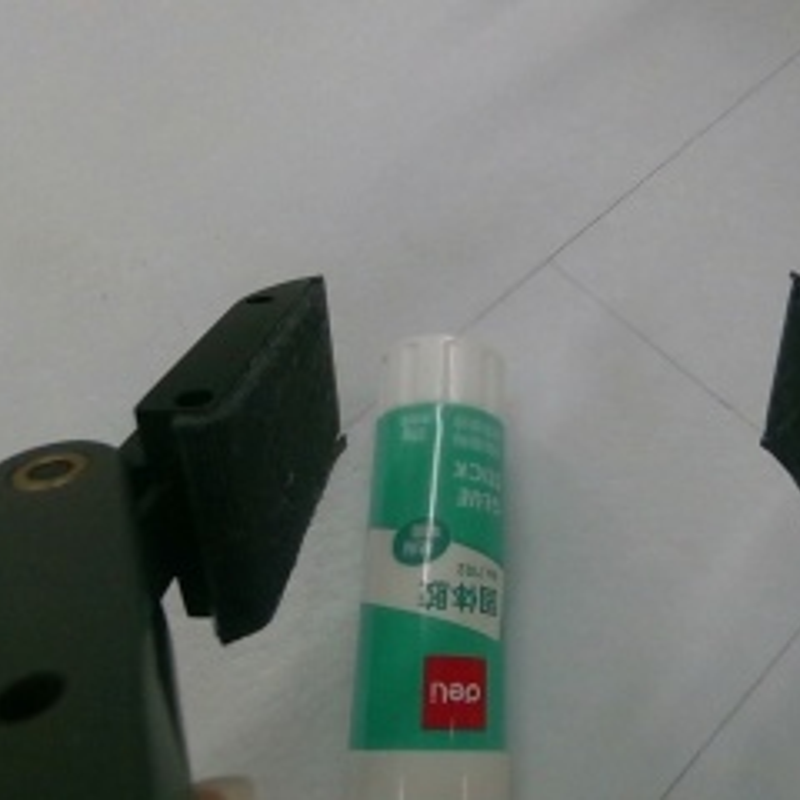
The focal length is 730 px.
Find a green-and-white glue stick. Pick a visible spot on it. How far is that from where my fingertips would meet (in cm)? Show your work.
Where the fingertips would meet: pixel (538, 369), depth ≈ 10.8 cm
Green-and-white glue stick: pixel (435, 565), depth ≈ 11.7 cm
Forward = object depth - fingertip depth = 11.7 - 10.8 = 0.9 cm
Right of the fingertips ≈ -1.6 cm
Down from the fingertips ≈ 3.1 cm
Total distance = √(forward² + right² + down²) = √(0.9² + (-1.6)² + 3.1²) = 3.6 cm
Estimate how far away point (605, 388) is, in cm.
15.7
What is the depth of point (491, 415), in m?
0.133
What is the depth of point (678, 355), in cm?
16.0
